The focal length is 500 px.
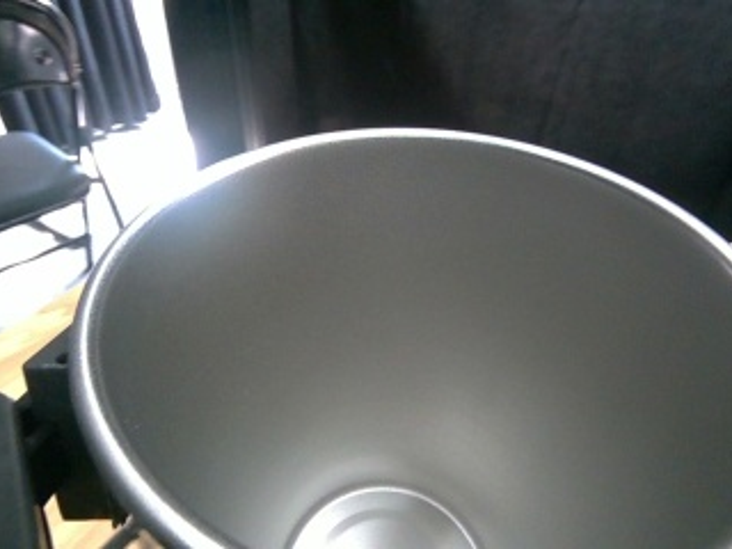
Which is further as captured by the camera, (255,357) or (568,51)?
(568,51)

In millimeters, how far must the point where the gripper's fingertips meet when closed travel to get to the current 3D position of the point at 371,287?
15

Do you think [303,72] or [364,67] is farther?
[303,72]

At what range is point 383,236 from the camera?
0.395ft

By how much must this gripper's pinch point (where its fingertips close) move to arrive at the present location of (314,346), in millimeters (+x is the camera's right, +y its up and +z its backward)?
(-20, -11, -14)

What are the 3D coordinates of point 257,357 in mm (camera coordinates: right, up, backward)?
(-24, -19, -111)

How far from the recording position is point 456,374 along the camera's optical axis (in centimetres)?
13.5

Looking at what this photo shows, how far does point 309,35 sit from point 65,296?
1.161 m

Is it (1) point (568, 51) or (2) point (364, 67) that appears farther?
(2) point (364, 67)

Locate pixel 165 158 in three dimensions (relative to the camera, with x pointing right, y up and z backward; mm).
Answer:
(-828, 478, -2029)

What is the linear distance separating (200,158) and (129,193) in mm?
533

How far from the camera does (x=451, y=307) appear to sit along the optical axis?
0.129 metres

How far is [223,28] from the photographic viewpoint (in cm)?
123.9

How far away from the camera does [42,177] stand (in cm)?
95.6

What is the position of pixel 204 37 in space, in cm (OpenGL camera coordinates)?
(-41.1, 60.4, -124.9)

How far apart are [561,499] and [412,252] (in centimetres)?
6.3

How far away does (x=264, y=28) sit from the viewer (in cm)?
131.0

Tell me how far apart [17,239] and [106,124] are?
2.588 feet

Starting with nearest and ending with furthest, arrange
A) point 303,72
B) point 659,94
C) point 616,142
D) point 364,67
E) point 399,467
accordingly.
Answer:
point 399,467 → point 659,94 → point 616,142 → point 364,67 → point 303,72

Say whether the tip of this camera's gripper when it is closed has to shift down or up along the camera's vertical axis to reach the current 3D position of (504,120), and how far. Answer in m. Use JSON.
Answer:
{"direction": "up", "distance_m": 0.372}

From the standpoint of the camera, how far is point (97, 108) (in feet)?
6.772

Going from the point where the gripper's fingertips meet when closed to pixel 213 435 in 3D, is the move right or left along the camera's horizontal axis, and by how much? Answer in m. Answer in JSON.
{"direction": "left", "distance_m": 0.036}

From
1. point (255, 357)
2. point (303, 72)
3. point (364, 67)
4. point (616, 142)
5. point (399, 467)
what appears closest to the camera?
point (255, 357)

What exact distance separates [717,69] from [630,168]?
0.744ft

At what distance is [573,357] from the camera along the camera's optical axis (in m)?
0.106

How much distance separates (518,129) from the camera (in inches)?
46.05

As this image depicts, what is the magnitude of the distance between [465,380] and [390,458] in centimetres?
3.5
